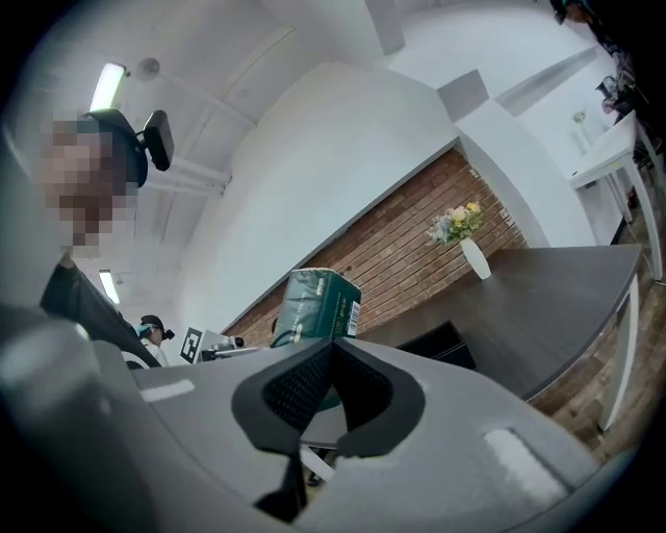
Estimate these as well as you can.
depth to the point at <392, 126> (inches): 30
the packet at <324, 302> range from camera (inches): 6
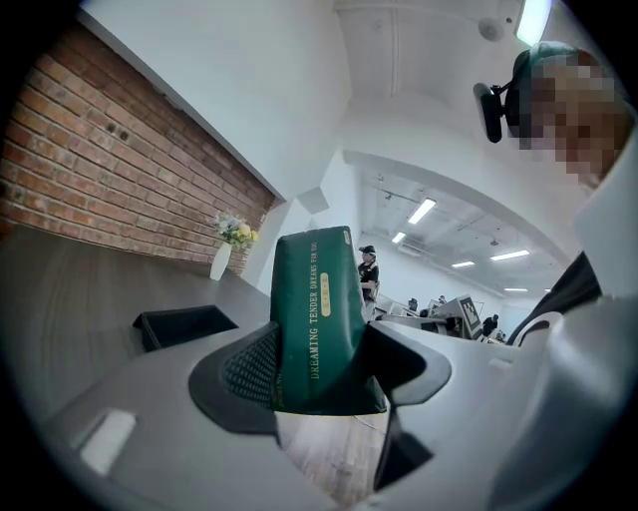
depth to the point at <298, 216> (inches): 53
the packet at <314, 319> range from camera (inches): 4
